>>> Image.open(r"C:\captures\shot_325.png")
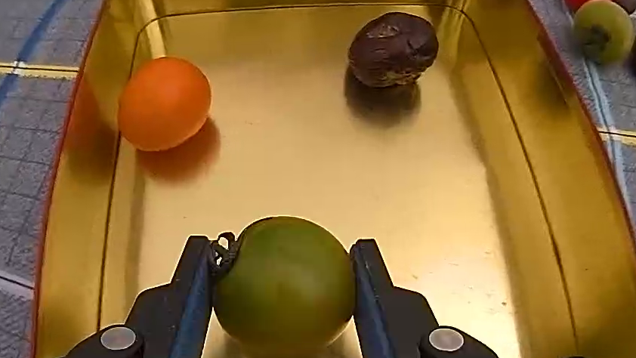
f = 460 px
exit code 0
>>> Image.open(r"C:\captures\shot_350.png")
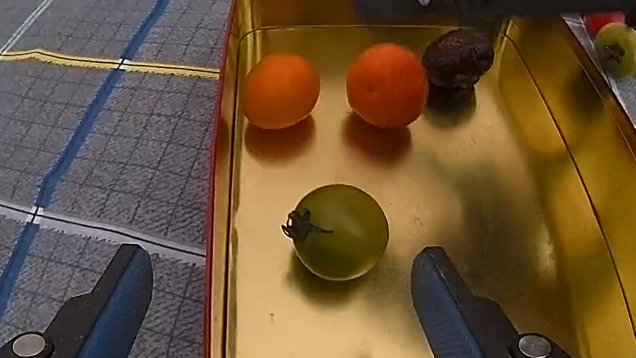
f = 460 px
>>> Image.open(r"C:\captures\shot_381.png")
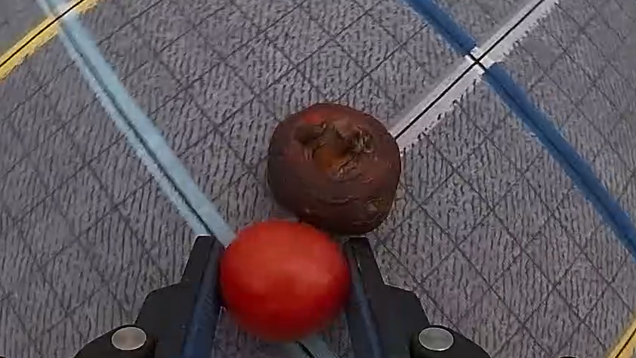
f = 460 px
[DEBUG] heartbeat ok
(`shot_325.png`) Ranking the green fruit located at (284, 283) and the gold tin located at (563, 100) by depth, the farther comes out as the gold tin.
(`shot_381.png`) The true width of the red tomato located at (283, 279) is 3.1 cm.
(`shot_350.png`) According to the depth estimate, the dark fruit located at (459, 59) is 22.6 cm from the camera.
